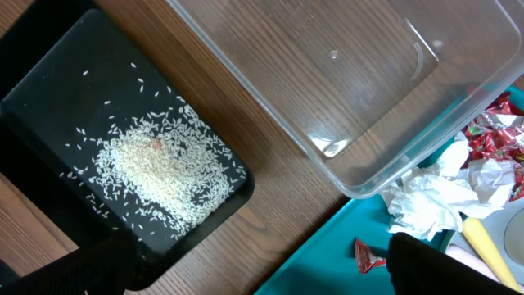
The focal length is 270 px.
<question>A person stands in front of the camera, facing it. Which of their hands, right or left, is nearer to the black tray @ column 53, row 103?</question>
<answer>Right.</answer>
<question>From the camera's view, to which side is the gripper displaced from the red foil wrapper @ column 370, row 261, left or right?</question>
<answer>Left.</answer>
